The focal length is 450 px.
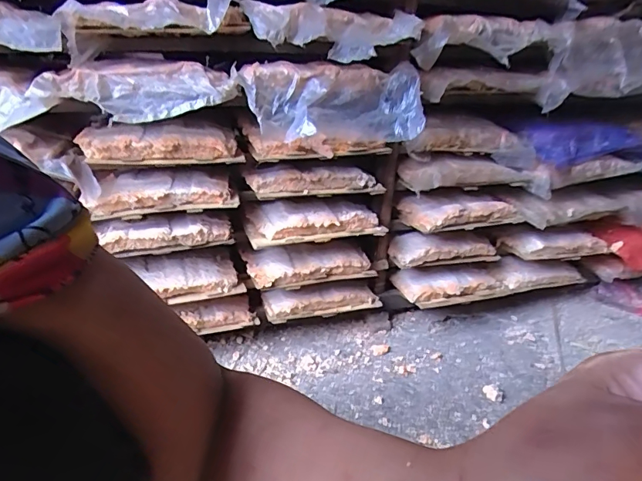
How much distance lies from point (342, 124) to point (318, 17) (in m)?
0.151

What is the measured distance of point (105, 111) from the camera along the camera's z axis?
1.915ft

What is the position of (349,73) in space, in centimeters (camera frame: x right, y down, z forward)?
(4.5, -25.9, 69.6)

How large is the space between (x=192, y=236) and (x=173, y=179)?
98 mm

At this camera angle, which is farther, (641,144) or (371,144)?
(641,144)

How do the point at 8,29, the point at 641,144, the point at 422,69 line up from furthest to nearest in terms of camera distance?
the point at 641,144 → the point at 422,69 → the point at 8,29

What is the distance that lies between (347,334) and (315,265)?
8.13 inches

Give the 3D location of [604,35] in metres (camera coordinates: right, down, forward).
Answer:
(0.436, -0.315, 0.688)

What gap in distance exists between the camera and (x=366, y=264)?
34.05 inches

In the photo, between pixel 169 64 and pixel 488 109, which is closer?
pixel 169 64

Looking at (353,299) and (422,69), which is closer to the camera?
(422,69)

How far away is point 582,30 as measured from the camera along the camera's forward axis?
70.1 cm

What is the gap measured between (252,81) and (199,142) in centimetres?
12.2

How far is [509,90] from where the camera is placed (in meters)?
0.783

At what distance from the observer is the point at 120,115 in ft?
1.931

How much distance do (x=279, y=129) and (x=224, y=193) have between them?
0.521 ft

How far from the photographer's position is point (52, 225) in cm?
20.1

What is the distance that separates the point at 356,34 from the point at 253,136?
22.5 centimetres

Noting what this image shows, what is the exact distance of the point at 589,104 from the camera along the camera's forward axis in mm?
803

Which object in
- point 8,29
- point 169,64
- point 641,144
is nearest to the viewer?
point 8,29

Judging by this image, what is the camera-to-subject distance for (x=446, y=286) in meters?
0.925

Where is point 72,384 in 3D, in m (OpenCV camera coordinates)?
(-0.107, 0.062, 0.193)

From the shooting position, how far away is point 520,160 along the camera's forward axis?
83.5 cm
